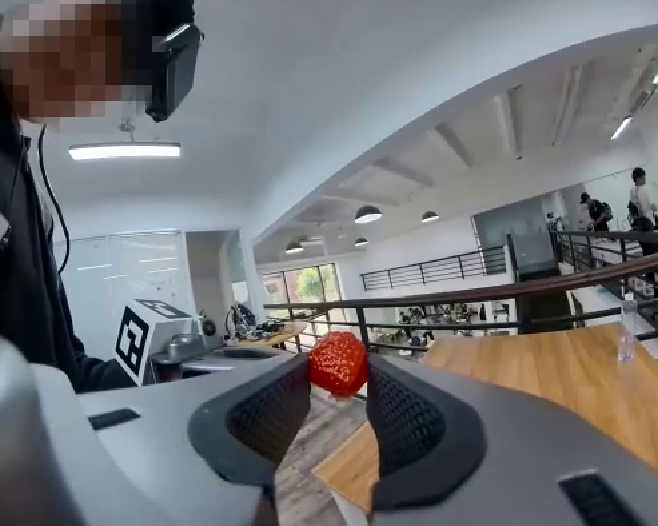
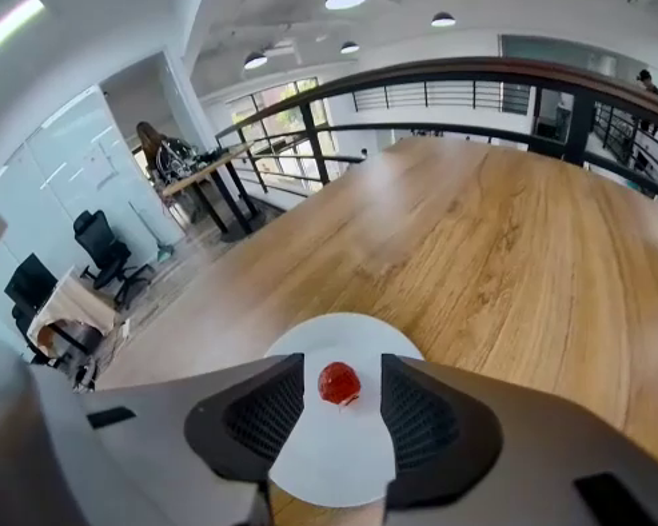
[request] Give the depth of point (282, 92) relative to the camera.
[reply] Approx. 460 centimetres
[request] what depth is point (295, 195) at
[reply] Approx. 202 centimetres
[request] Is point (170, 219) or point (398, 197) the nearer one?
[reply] Point (398, 197)
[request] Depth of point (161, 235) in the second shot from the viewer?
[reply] Approx. 228 centimetres
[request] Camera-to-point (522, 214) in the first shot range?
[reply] Approx. 398 centimetres
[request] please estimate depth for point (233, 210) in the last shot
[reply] Approx. 178 centimetres
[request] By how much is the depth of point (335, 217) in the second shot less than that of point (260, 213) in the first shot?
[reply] 252 centimetres
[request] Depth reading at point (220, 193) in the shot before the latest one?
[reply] Approx. 289 centimetres
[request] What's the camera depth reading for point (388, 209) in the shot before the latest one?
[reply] Approx. 670 centimetres
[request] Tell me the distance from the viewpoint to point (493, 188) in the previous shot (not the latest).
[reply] Approx. 430 centimetres
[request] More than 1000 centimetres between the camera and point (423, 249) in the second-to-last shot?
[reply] Nope
